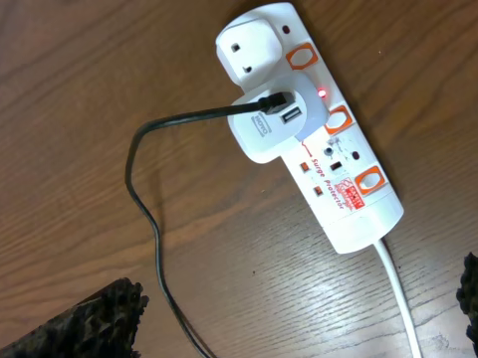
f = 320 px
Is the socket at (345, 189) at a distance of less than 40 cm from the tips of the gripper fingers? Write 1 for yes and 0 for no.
1
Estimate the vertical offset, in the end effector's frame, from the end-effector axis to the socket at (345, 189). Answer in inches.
1.8 in down
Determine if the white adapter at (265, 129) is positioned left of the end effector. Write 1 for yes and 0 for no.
1
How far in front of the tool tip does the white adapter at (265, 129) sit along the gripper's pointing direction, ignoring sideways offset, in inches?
5.8 in
